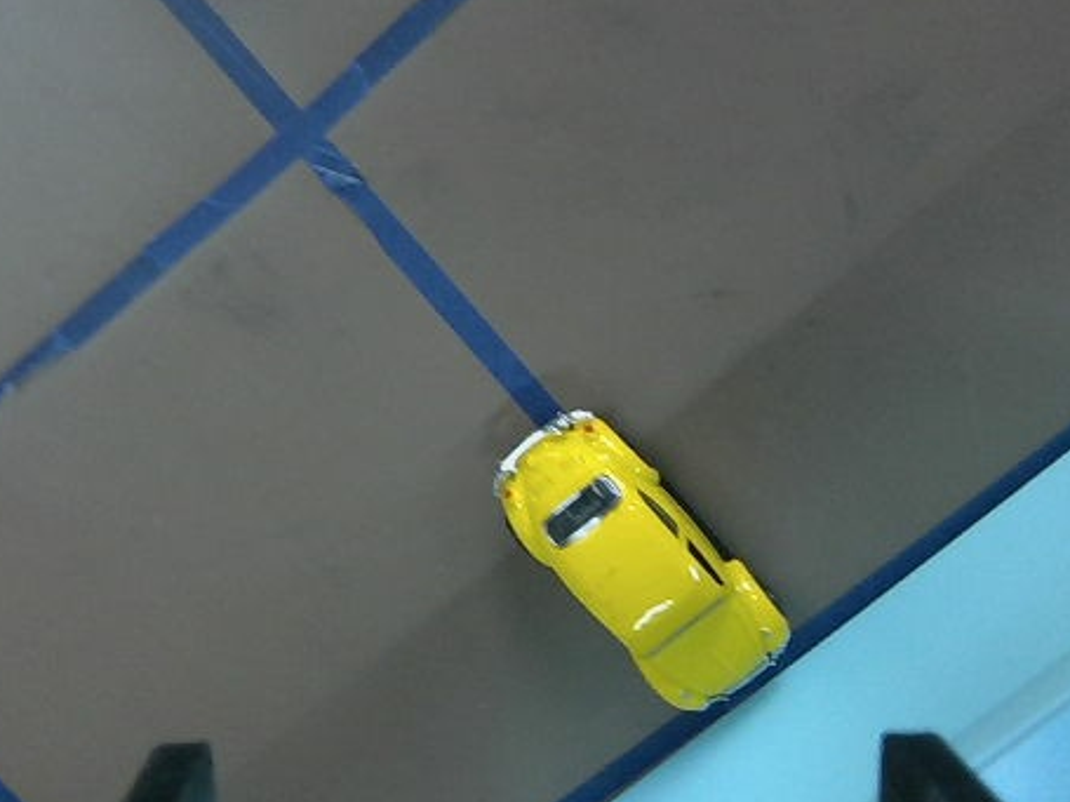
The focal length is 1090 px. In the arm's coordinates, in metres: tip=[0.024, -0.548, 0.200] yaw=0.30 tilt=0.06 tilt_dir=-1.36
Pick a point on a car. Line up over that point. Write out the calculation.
Car: at (586, 504)
Where the gripper would land: (498, 441)
Gap right in the image ≈ 0.026 m
Gap up in the image ≈ -0.013 m
Image right, in the arm's axes = (cos(yaw), sin(yaw)) = (cos(0.30), sin(0.30)) = (0.955, 0.296)
Image up, in the arm's axes = (-sin(yaw), cos(yaw)) = (-0.296, 0.955)
Move = gap right * image right + gap up * image up = 0.026 * (0.955, 0.296) + (-0.013) * (-0.296, 0.955) = (0.029, -0.005) m
New position = tip + move = (0.024, -0.548) + (0.029, -0.005) = (0.053, -0.553) m
Length of the move = sqrt(0.029^2 + (-0.005)^2) = 0.029 m
Lined up before moving (within 0.02 m)? 0.029 >= 0.02, so no
